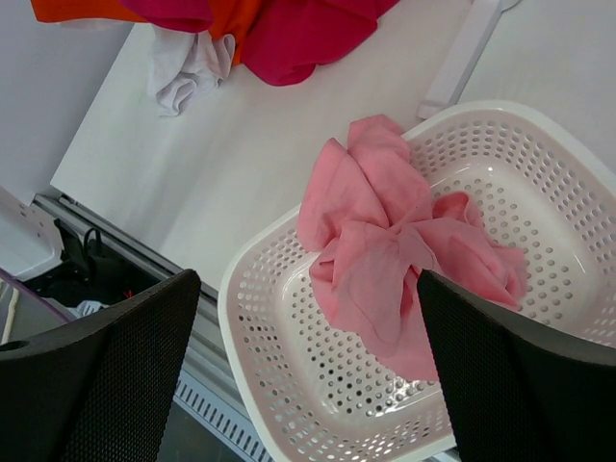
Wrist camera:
> Straight-line distance, gripper fingertips to the red garment at 295,36?
~0.422 m
> how far till the fingertips are even with the white perforated basket at 321,401
~0.030 m
> Give me the fingertip distance to the pink garment at 375,225.
~0.200 m
> Relative to the hand, does the white perforated basket at 321,401 fall on the left or right?
right
